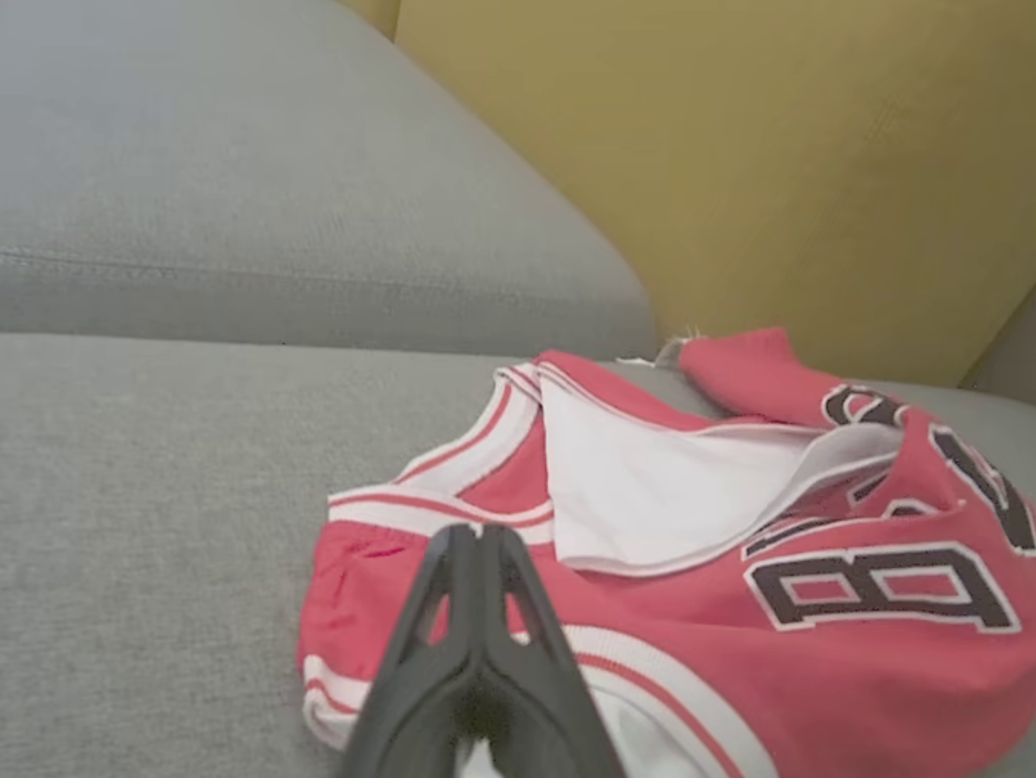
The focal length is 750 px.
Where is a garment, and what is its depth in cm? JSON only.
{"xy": [796, 559], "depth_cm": 21.4}
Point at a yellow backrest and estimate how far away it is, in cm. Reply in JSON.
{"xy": [822, 84], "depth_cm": 53.4}
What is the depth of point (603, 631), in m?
0.171
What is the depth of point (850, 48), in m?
0.516
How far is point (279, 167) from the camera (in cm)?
54.0
